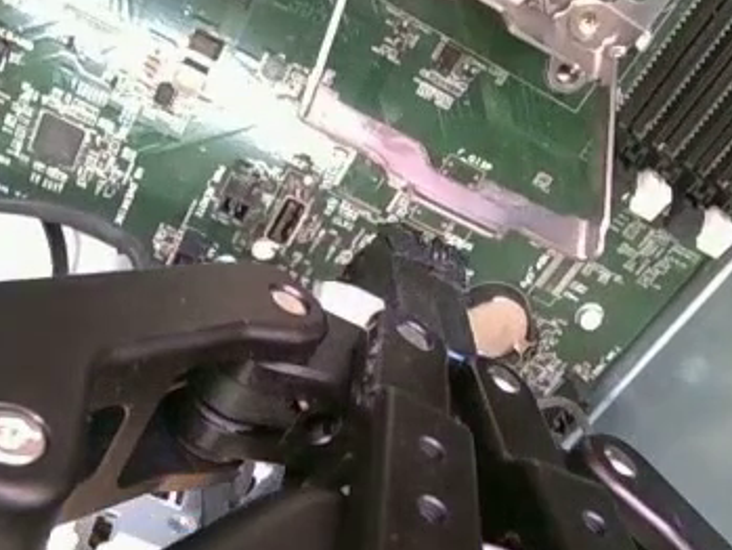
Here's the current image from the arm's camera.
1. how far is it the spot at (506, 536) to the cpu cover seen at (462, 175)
Roughly 0.127m.
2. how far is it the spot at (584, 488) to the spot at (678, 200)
Roughly 0.120m.
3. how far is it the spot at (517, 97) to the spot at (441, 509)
Roughly 0.139m.
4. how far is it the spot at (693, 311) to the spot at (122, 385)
Roughly 0.177m.
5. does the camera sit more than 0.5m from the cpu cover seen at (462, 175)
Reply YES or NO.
NO.
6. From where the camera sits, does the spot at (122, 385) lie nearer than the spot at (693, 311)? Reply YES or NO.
YES.
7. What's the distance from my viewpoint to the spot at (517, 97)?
Roughly 0.202m.
